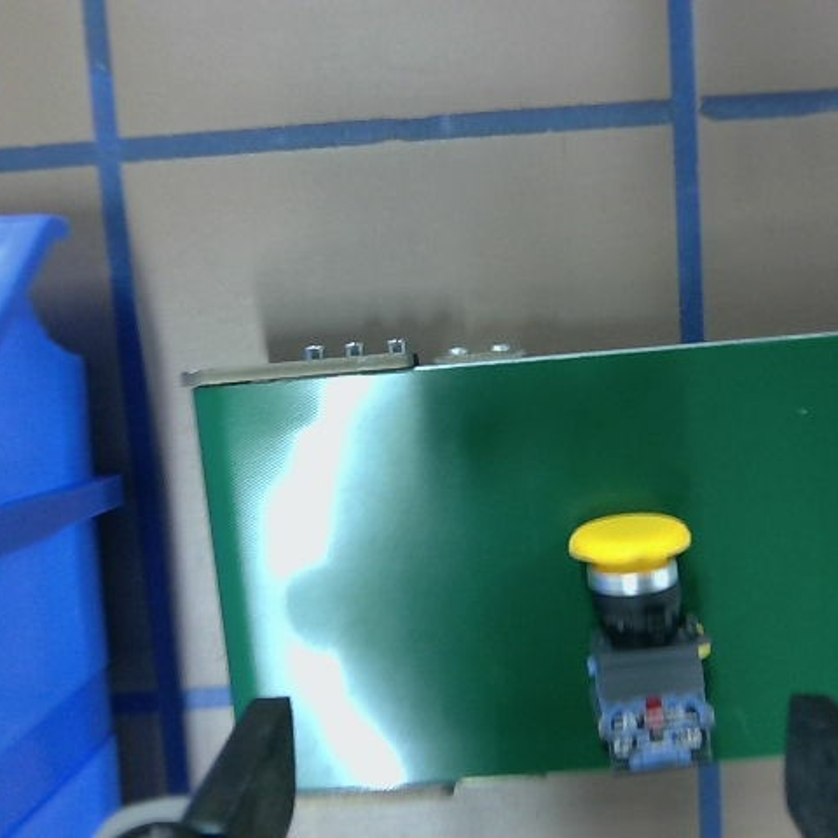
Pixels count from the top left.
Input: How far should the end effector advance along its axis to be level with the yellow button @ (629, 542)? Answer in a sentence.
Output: In the pointing direction, the distance still to close between the jaws and the yellow button @ (629, 542) is 11.2 cm.
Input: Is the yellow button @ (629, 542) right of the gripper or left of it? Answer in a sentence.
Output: The yellow button @ (629, 542) lies to the gripper's right.
